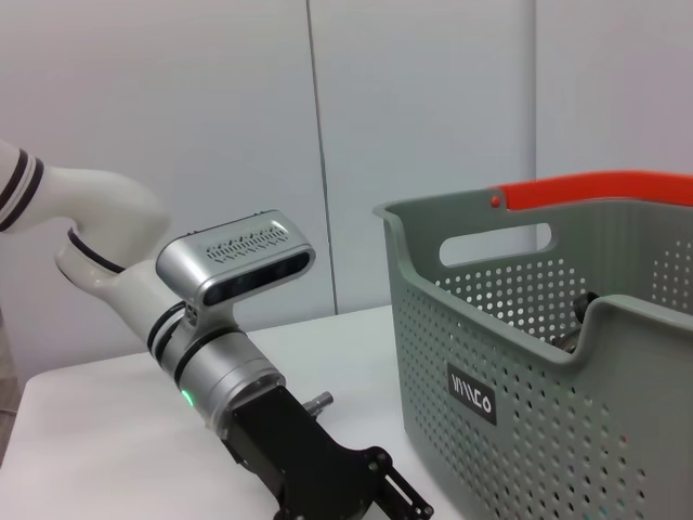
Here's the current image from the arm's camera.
Query: From the camera, how far is the spot at (17, 453)? [mm] Roughly is fine.
Result: 597 mm
Query: Give me the range from the camera to the storage bin located at (563, 359). [mm] Roughly is fine.
Result: 299 mm
Query: hey which is further back, the spot at (87, 353) or the spot at (540, 273)
Result: The spot at (87, 353)
Query: Estimate depth: the spot at (425, 348). [mm] Roughly is fine.
Result: 459 mm
Query: Is the spot at (292, 134) more distant from the camera than 480 mm? (Y/N)
Result: Y
Query: Please compute the straight-line distance between the storage bin located at (563, 359) and the spot at (540, 273). [mm] Roughly is fine.
Result: 312 mm
Query: please estimate depth for the spot at (626, 387)
[mm] Roughly is fine.
Result: 273 mm
Query: Calculate the distance from the spot at (425, 348) to the spot at (87, 353). [mm] Roughly is fine.
Result: 518 mm
